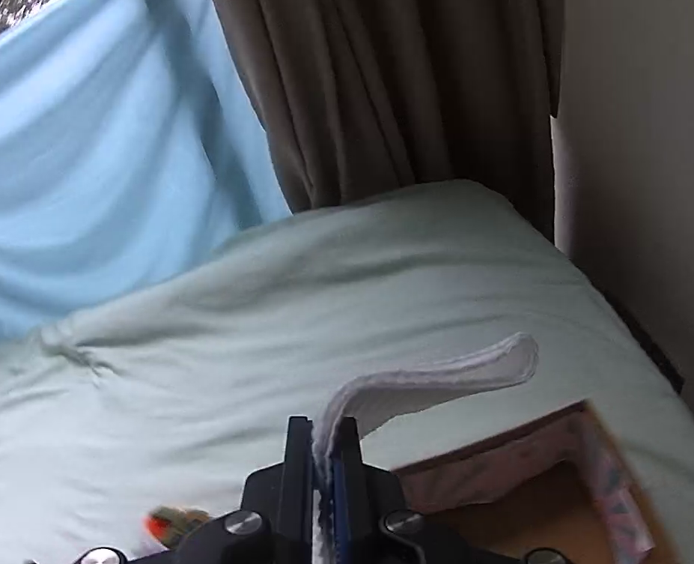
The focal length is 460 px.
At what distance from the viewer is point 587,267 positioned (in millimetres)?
825

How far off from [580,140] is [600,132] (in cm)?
6.5

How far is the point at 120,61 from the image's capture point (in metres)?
0.783

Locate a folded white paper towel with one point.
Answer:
(422, 389)

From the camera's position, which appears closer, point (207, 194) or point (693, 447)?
point (693, 447)

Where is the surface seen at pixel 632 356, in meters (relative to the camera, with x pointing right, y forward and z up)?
(0.331, 0.451, -0.079)

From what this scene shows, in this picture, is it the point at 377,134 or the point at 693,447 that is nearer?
the point at 693,447

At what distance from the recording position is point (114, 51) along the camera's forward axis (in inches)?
30.23

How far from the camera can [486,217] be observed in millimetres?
687

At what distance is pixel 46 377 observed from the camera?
2.292 ft

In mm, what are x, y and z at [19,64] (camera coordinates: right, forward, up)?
(-684, 717, 486)

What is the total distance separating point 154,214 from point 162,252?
104mm

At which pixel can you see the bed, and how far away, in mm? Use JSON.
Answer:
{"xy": [317, 321], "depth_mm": 633}

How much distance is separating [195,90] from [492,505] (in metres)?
0.897

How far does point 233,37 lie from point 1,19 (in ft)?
1.978

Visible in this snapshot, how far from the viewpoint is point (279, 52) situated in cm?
64.1

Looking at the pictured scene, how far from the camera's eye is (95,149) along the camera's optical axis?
0.872 metres

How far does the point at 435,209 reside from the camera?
0.714 meters

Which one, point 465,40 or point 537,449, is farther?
point 465,40
